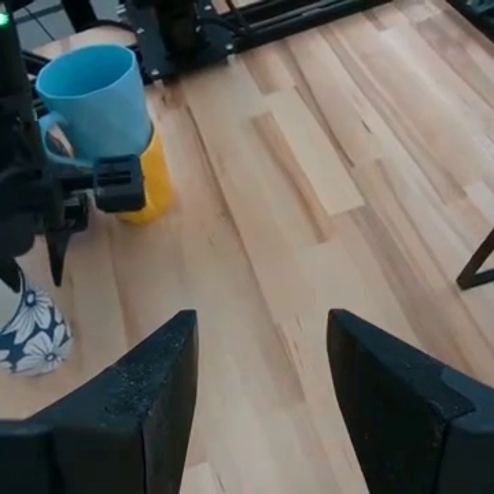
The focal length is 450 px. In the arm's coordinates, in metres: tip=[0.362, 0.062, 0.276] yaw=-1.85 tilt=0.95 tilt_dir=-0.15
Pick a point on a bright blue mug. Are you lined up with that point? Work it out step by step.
Bright blue mug: at (95, 102)
Going straight down, the gripper lands at: (303, 470)
Error right in the picture ≈ -0.138 m
Error up in the picture ≈ 0.255 m
Picture right, in the arm's axes = (cos(yaw), sin(yaw)) = (cos(-1.85), sin(-1.85)) = (-0.276, -0.961)
Picture up, in the arm's axes = (-sin(yaw), cos(yaw)) = (0.961, -0.276)
Move = error right × picture right + error up × picture up = -0.138 × (-0.276, -0.961) + 0.255 × (0.961, -0.276) = (0.283, 0.062) m
New position = tip + move = (0.362, 0.062) + (0.283, 0.062) = (0.645, 0.124) m
Distance to move = √(0.283² + 0.062²) = 0.290 m
Lined up (within 0.02 m)? 0.290 ≥ 0.02, so no
